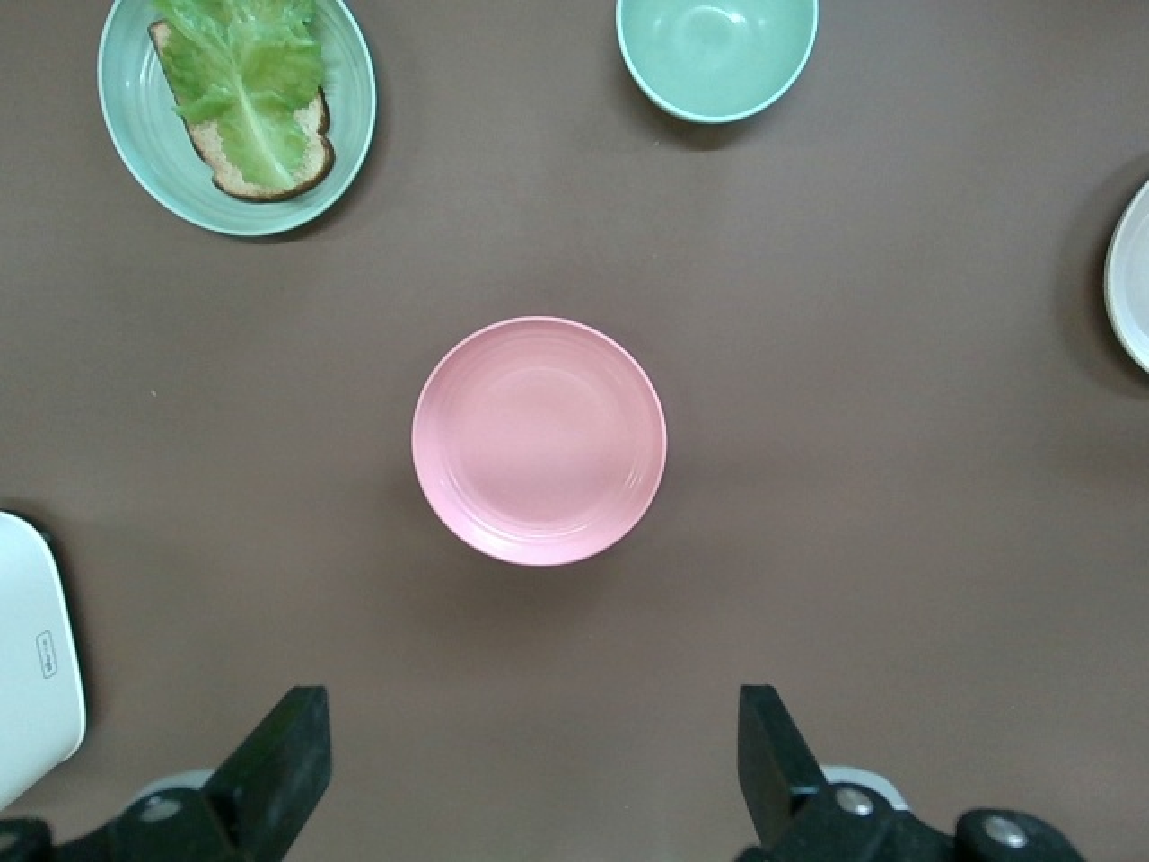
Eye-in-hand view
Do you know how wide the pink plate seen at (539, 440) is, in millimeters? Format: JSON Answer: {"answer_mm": 198}
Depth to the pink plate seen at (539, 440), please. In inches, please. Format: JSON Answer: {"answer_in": 22}
